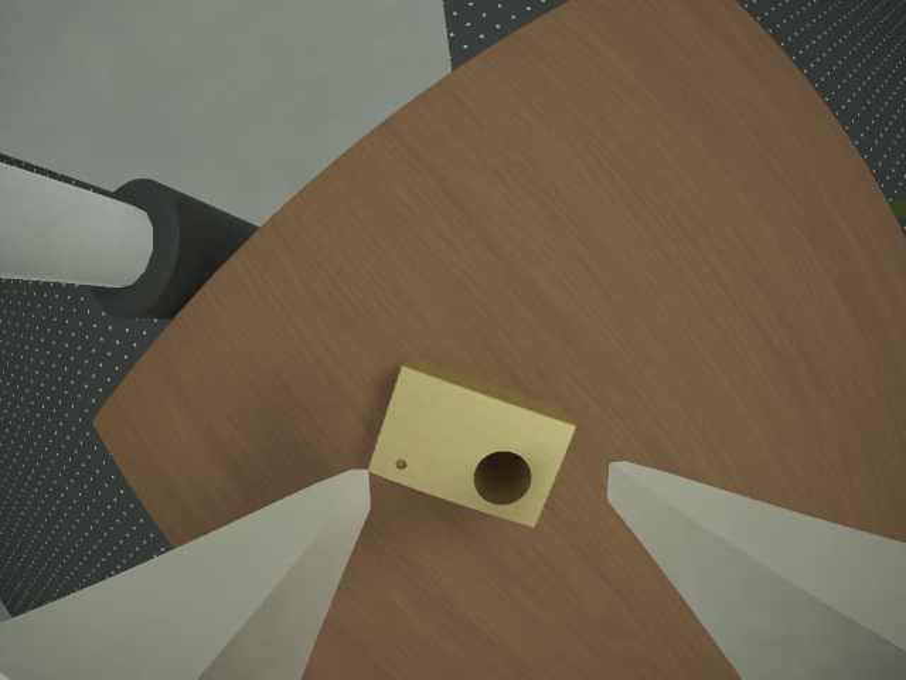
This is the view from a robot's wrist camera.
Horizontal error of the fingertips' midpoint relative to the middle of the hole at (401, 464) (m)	0.038
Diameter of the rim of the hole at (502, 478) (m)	0.025
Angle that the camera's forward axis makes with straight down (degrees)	4
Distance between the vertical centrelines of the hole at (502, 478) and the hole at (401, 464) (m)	0.044
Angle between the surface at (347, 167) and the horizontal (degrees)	0
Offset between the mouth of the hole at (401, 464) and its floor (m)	0.006
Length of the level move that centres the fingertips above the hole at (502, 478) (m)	0.017
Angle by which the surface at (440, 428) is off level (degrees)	0
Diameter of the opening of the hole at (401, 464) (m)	0.005
